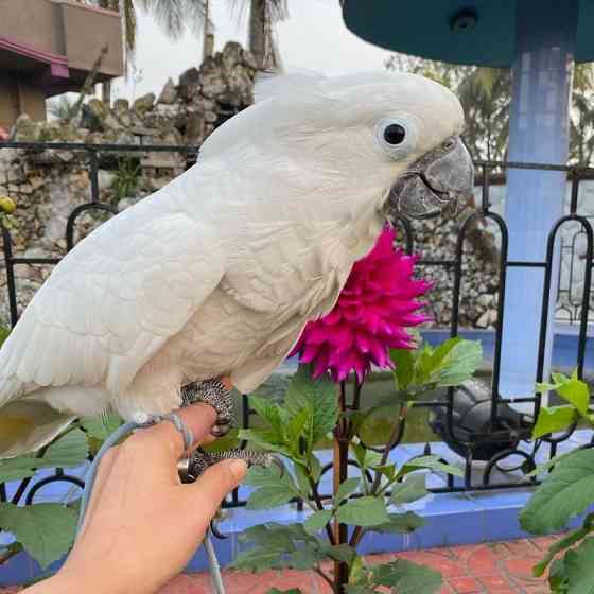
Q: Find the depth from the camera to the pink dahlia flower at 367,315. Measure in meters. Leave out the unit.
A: 0.521
